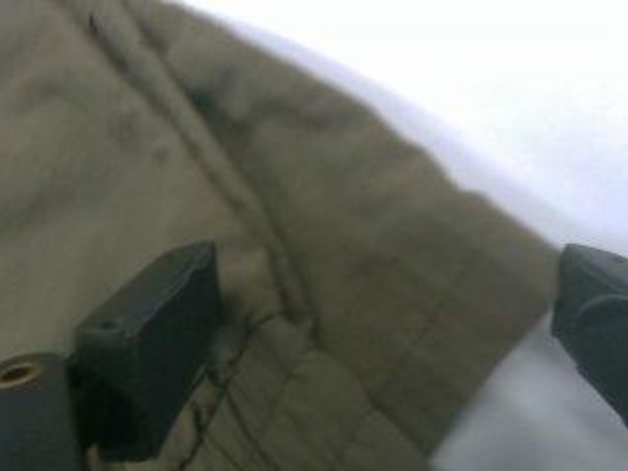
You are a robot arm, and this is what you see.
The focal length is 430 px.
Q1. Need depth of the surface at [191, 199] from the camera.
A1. The camera is 10.1 cm from the surface at [191, 199].

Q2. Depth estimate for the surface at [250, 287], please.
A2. Depth: 9.2 cm.

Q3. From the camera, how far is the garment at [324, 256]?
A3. Estimated at 9.8 cm.

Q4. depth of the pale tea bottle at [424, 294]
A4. No pale tea bottle in view, so I can't say.

